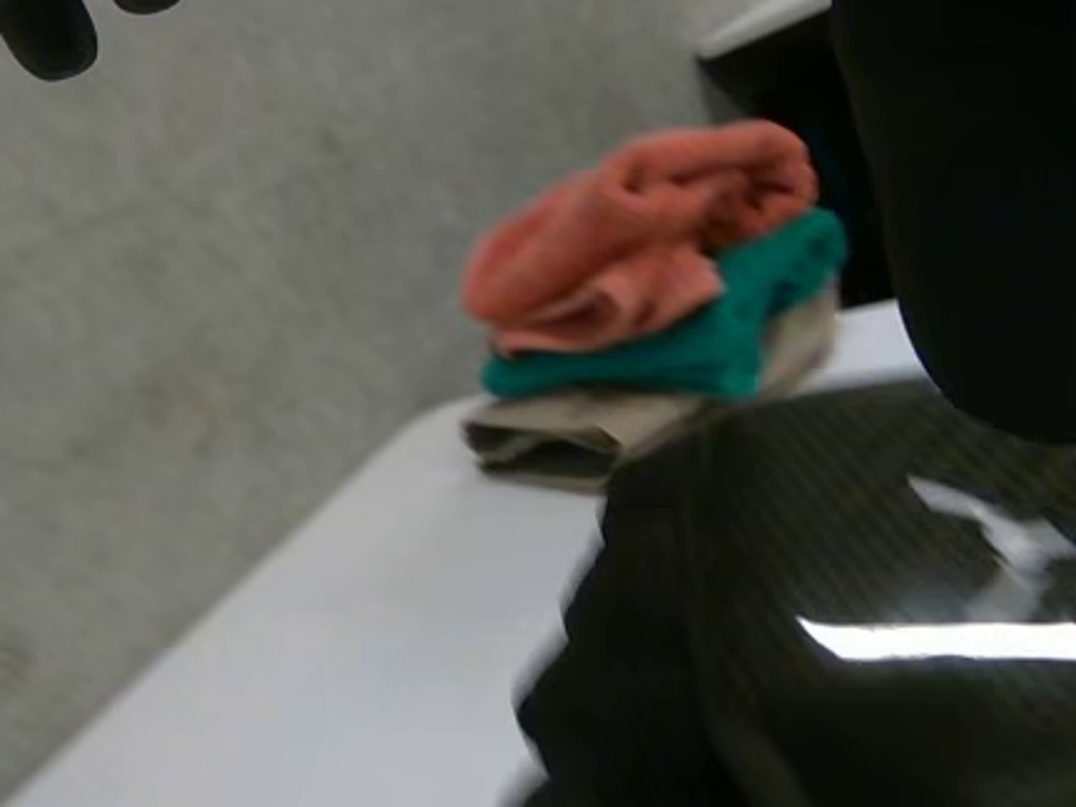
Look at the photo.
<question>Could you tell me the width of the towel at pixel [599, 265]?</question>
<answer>I'd put it at 9.8 cm.</answer>
